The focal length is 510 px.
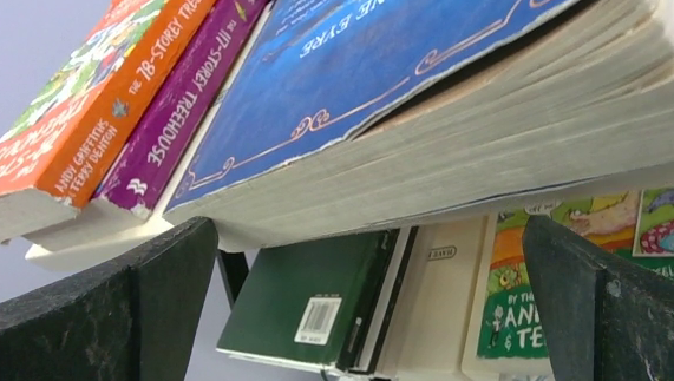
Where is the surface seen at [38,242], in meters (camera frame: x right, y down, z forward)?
(-0.179, 0.031, 0.330)

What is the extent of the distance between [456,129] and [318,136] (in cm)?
3.3

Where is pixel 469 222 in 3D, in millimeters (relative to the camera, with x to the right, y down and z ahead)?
(101, 24, 382)

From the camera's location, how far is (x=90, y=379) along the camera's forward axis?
0.091m

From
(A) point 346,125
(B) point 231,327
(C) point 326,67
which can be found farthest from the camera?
(B) point 231,327

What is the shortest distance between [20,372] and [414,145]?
0.069 meters

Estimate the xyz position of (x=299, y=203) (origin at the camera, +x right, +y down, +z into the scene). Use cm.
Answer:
(-0.9, 0.3, 13.1)

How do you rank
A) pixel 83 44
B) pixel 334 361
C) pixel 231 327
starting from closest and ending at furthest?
1. pixel 334 361
2. pixel 83 44
3. pixel 231 327

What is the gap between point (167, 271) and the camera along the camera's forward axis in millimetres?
120

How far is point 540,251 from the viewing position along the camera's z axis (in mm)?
130

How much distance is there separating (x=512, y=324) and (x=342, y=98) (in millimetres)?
194

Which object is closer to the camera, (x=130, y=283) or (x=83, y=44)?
(x=130, y=283)

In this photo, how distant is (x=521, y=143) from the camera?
0.086 m

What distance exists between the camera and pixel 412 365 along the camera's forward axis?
1.136 ft

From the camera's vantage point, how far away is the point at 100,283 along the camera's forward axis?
0.098 meters

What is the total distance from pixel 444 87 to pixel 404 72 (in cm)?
1.0

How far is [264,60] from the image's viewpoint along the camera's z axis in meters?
0.173

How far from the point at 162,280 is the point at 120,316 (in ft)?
0.057

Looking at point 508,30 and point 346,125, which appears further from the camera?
point 346,125

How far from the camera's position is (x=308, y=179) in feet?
0.387

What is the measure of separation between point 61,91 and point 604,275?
1.061 feet

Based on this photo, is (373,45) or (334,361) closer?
(373,45)

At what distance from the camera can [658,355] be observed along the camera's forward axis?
74 millimetres
